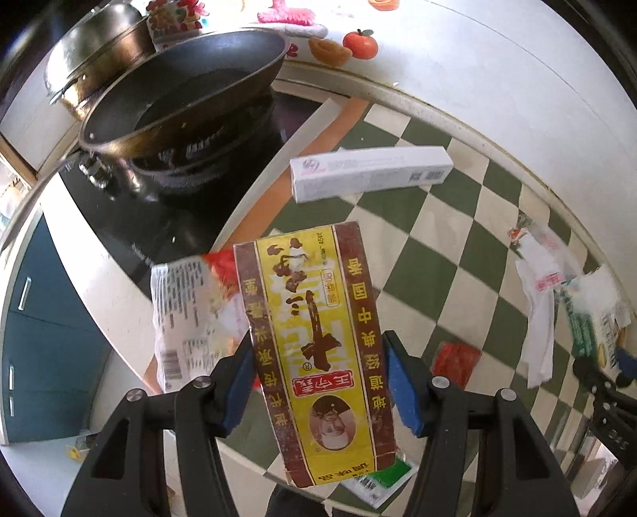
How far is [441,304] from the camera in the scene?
258 mm

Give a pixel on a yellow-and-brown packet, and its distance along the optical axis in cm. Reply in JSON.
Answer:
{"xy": [314, 350], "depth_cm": 10.1}

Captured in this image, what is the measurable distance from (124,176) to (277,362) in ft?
1.50

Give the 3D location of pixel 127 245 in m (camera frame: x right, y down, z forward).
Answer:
(-0.287, -0.037, 0.276)

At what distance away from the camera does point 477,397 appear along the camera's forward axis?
0.06 meters

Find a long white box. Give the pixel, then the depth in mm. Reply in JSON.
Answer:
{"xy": [370, 173], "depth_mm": 277}

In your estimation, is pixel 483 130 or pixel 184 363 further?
pixel 483 130

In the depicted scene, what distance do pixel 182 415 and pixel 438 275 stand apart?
28.3cm

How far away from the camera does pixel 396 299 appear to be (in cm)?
25.9

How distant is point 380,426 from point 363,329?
0.05 metres

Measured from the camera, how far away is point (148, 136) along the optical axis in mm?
186

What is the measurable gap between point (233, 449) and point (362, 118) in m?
0.51

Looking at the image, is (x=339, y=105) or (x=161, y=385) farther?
(x=339, y=105)

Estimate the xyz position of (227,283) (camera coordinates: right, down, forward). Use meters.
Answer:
(-0.104, 0.014, 0.258)

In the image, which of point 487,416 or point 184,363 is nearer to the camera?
point 487,416

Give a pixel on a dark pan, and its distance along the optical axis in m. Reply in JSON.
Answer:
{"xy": [187, 96], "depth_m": 0.293}

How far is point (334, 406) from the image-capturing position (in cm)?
9.6

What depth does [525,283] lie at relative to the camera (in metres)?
0.26

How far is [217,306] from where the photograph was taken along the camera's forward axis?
0.25 m

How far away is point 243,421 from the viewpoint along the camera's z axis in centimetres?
21.9
